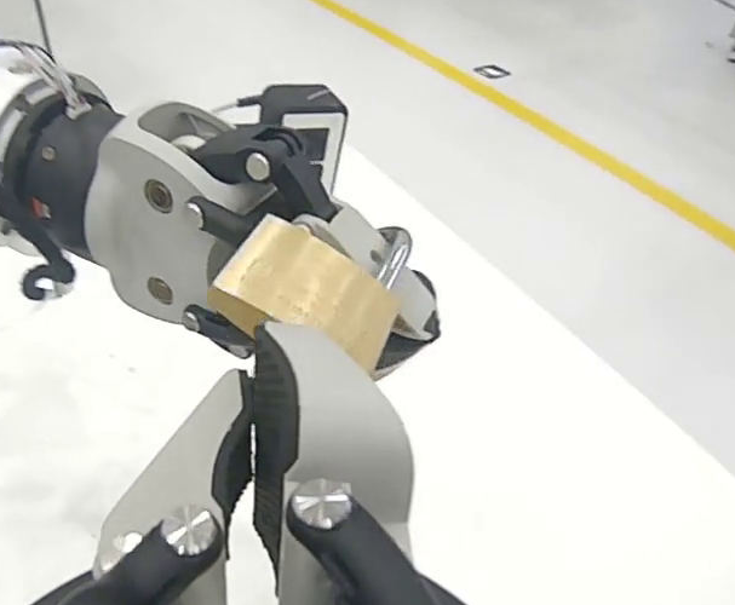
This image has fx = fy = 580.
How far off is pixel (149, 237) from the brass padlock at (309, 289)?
6.5 cm

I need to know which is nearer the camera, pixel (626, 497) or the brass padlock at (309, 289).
the brass padlock at (309, 289)

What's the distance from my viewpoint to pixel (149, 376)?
43.7 cm

